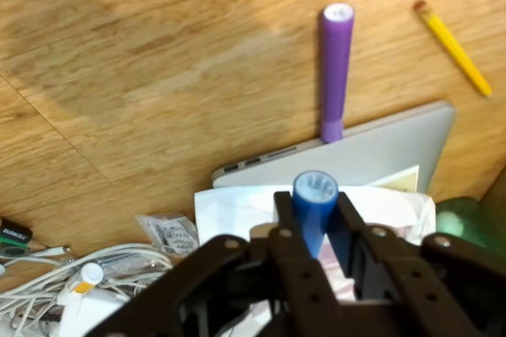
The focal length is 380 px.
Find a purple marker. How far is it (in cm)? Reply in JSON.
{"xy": [337, 72], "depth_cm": 24.7}
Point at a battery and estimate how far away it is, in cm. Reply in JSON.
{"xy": [4, 228], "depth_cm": 32.7}
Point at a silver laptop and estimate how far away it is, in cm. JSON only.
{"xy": [389, 147], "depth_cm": 33.4}
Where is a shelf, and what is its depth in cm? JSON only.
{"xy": [132, 116], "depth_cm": 26.3}
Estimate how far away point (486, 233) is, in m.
0.473
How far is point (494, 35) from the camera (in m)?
0.266
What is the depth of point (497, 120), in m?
0.353
